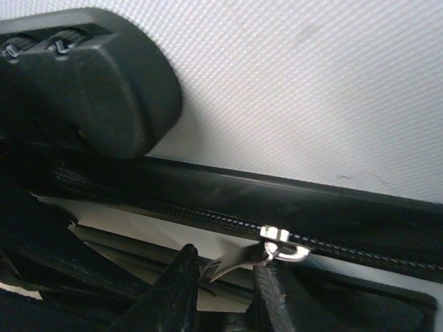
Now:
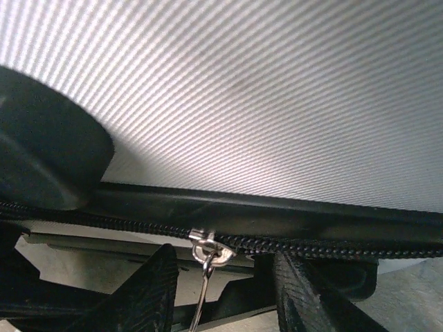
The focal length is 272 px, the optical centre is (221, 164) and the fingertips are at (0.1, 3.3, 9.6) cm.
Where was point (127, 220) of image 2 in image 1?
[169, 201]
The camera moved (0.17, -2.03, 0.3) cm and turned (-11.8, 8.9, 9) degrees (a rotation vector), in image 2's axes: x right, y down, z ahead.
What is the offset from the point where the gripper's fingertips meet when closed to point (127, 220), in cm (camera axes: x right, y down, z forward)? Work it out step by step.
In image 1: (169, 201)
Lens distortion: small
Without the rotation = (169, 201) rotated by (11.8, -8.9, -9) degrees = (127, 157)
Parallax in y = 157 - 220 = -63 px
Pixels from centre = 157 - 164 = -7 px
Depth = (focal length × move down - pixels from centre × move ahead) / parallax = (272 × (-2.03) - (-7) × 0.3) / (-63) = (-552.16 - (-2.1)) / (-63) = -550.06 / (-63) = 8.7 cm
Right of the camera = (x - centre x) × depth / focal length = (127 - 221) × 8.7 / 272 = -3.0 cm
Down from the camera = (y - centre y) × depth / focal length = (220 - 164) × 8.7 / 272 = 1.8 cm
From the fingertips = (right, down, depth) - fingertips = (-3.0, 1.8, 8.7) - (0.1, 3.3, 9.6) = (-3.1, -1.5, -0.9) cm
Would the fingertips close on that exact spot? maybe
